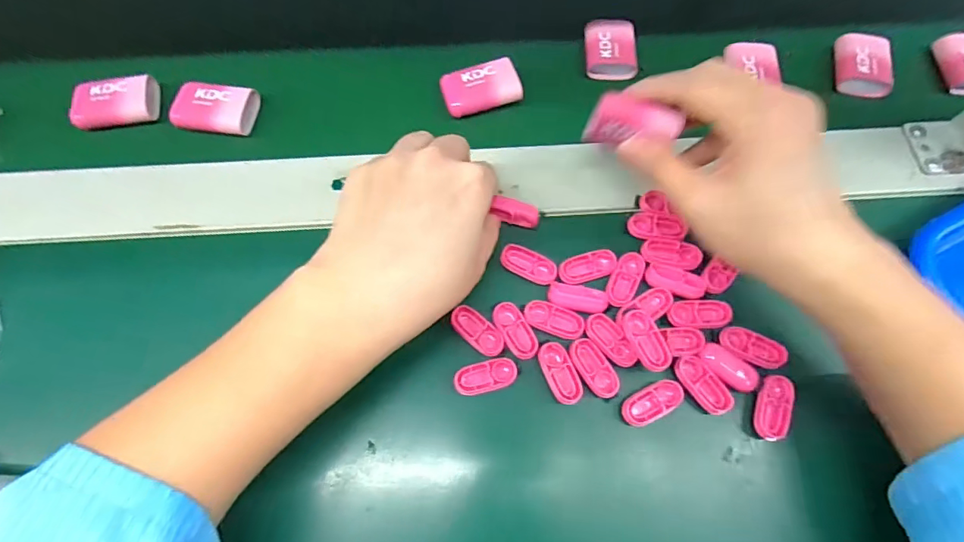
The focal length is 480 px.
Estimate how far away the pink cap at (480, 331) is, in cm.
26.5
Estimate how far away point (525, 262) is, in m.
0.28
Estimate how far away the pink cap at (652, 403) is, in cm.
25.4
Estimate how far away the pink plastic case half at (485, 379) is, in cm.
25.9
